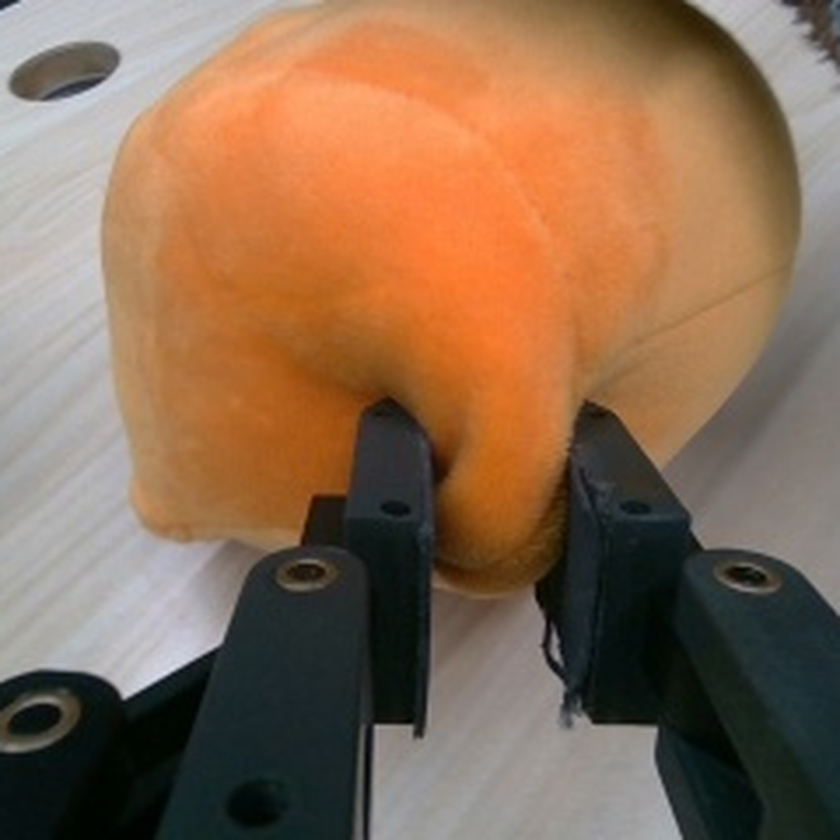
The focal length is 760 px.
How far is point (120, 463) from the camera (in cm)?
20.2
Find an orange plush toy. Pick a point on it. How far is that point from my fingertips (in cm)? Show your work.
Where the fingertips would meet: at (481, 470), depth ≈ 11.4 cm
Orange plush toy: at (456, 194), depth ≈ 8.6 cm
Forward = object depth − fingertip depth = 8.6 − 11.4 = -2.8 cm
Right of the fingertips ≈ -0.5 cm
Down from the fingertips ≈ -3.3 cm
Straight-line distance = √(forward² + right² + down²) = √((-2.8)² + (-0.5)² + (-3.3)²) = 4.4 cm
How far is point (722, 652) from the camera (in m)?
0.061
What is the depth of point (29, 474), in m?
0.202
